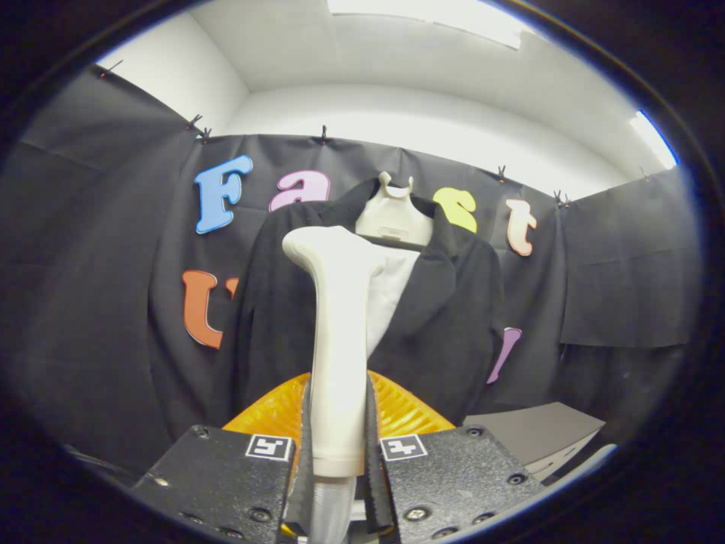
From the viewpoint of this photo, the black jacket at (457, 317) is 31.7 centimetres away.
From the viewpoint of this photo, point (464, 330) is 31.4 centimetres away.
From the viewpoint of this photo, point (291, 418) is 8.3 centimetres away.
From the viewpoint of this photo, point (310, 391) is 10.8 centimetres away.
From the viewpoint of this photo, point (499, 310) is 33.1 centimetres away.
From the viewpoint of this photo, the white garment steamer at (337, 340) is 11.9 centimetres away.
